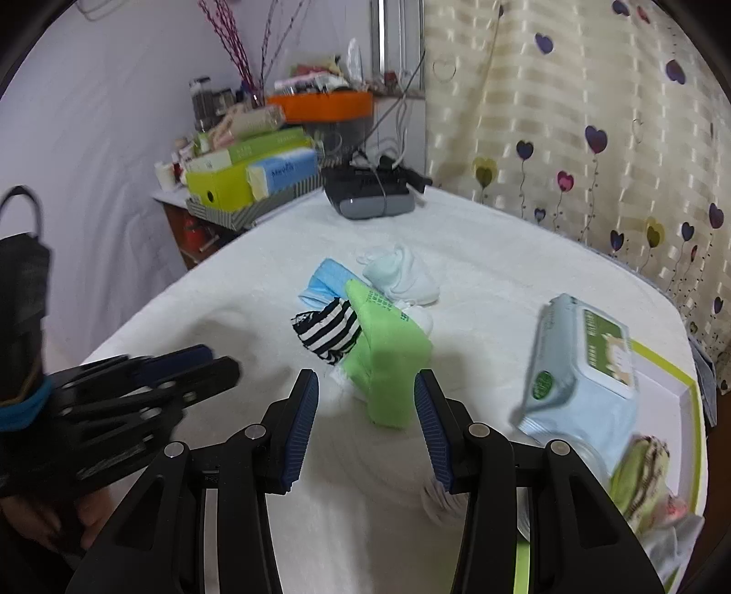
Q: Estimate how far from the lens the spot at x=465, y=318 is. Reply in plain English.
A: 27.5 centimeters or so.
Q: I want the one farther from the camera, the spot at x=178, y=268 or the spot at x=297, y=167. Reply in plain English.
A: The spot at x=178, y=268, by depth.
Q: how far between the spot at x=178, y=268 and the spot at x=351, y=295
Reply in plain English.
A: Around 110.2 centimeters.
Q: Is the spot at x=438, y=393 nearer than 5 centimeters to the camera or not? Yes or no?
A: no
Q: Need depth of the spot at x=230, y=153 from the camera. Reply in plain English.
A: About 43.2 centimeters from the camera.
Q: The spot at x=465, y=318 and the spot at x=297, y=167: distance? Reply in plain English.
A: That's roughly 43.0 centimeters.
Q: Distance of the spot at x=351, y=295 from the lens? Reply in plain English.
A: It's roughly 22.6 centimeters from the lens.
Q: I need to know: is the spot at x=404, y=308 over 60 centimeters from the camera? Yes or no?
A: no
